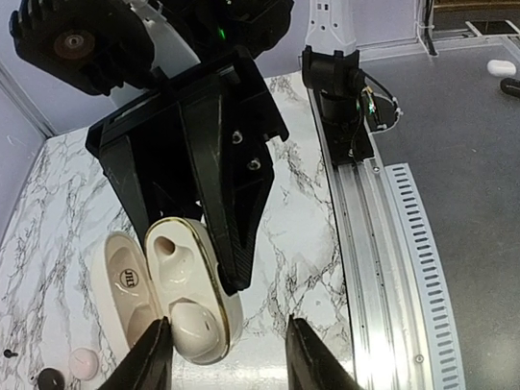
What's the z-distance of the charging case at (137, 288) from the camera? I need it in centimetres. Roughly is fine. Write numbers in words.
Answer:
Eleven centimetres.
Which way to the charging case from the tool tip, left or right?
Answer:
Left.
